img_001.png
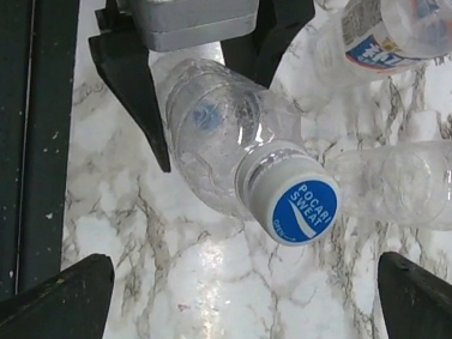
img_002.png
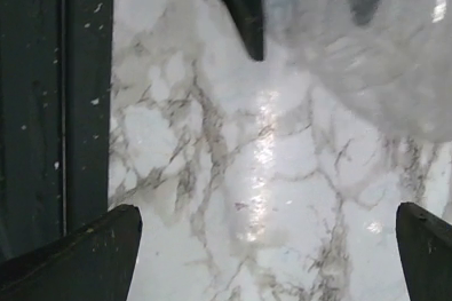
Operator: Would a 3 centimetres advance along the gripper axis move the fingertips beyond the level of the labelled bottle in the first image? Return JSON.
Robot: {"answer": false}
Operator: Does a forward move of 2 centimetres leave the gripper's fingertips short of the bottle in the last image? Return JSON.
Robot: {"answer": false}
